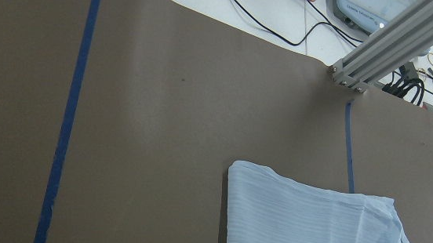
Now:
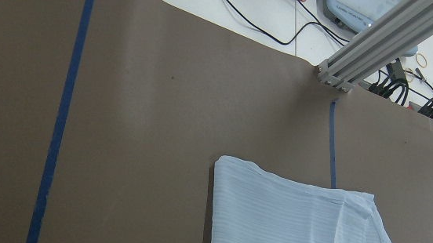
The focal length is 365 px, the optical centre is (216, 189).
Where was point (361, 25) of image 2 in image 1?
[372, 25]
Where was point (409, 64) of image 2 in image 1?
[421, 64]
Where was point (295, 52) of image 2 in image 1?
[306, 53]
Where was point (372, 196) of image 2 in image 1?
[392, 200]
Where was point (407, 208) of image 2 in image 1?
[428, 213]
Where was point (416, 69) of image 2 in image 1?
[428, 69]
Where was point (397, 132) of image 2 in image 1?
[414, 134]
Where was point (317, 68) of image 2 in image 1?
[331, 68]
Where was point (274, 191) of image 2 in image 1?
[291, 197]
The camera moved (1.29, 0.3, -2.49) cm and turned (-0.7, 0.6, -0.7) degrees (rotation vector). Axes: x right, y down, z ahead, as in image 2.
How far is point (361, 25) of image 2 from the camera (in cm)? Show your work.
Same point in image 1: (372, 25)
Lens distortion: small
Without the rotation = (372, 25) rotated by (0.7, -0.6, 0.7) degrees = (370, 22)
Disparity in x = 370 − 361 = 9 px, too small to triangulate
Estimated depth ≈ 85.2 cm
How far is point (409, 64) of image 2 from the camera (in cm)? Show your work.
Same point in image 1: (421, 64)
Lens distortion: small
Without the rotation = (421, 64) rotated by (0.7, -0.6, 0.7) degrees = (418, 62)
Disparity in x = 418 − 409 = 9 px, too small to triangulate
Estimated depth ≈ 96.3 cm
